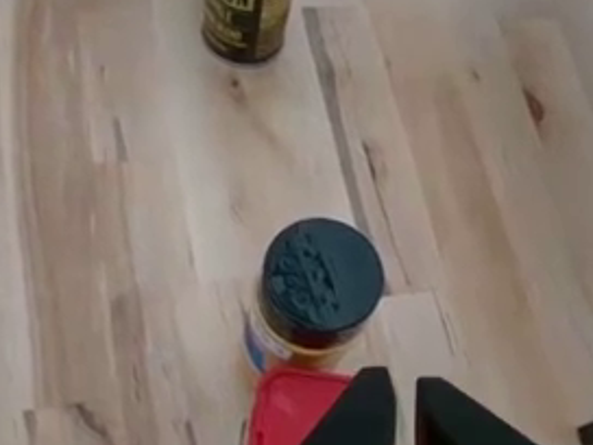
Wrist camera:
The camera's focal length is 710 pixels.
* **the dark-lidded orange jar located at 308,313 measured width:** 41 mm
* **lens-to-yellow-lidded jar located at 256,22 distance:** 387 mm
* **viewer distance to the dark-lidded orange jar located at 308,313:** 250 mm
